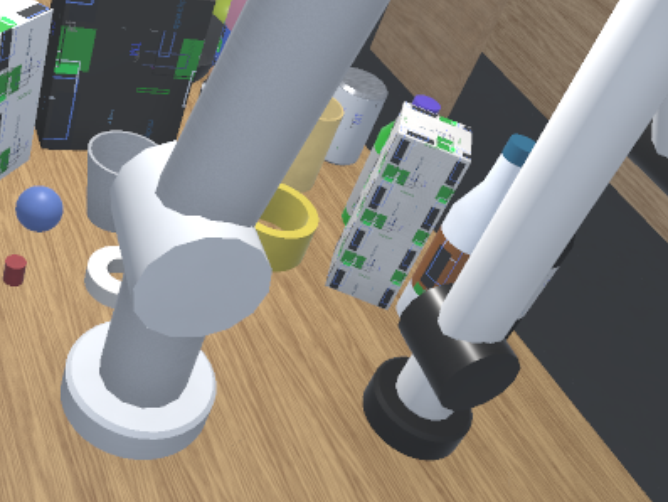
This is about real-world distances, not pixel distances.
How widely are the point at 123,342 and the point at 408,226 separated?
33.5cm

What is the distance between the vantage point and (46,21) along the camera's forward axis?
749 millimetres

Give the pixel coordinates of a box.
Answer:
[399, 204]

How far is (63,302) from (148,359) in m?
0.17

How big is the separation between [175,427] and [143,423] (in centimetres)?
2.5

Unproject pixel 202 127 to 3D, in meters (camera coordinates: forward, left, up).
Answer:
(0.493, 0.081, 0.076)

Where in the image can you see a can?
[357,115]

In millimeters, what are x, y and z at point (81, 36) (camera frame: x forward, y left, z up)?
(805, 257, 219)

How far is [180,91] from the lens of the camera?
0.90 m

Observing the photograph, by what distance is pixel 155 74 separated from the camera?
875 mm

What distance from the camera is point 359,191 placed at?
0.95 metres

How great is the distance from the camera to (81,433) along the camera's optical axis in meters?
0.62

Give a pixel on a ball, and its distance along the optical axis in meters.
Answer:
[39,209], 0.750 meters

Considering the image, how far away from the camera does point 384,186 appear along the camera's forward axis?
31.32 inches

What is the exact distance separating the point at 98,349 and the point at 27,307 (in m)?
0.10

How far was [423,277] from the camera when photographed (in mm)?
848

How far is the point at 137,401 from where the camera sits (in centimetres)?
62.2
